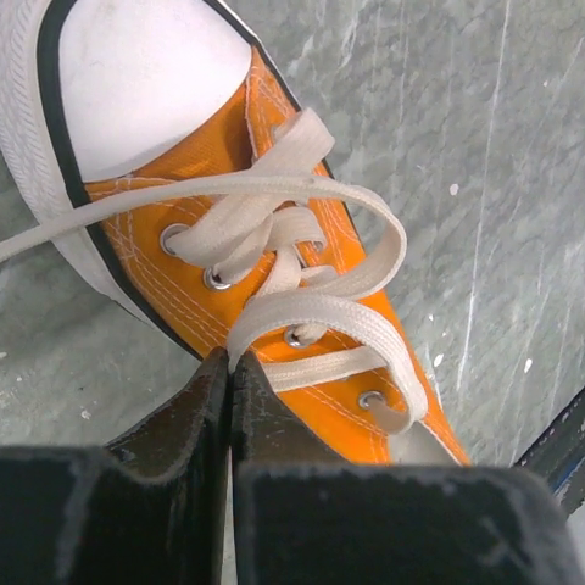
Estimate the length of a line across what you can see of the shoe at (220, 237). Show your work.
Physical span ≈ 7.0 cm
Edges: (126, 309), (322, 161)
Apparent span = √((322 − 126)² + (309 − 161)²) = 246 px
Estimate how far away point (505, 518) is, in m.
0.032
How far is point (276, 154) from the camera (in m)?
0.134
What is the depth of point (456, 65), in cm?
25.4
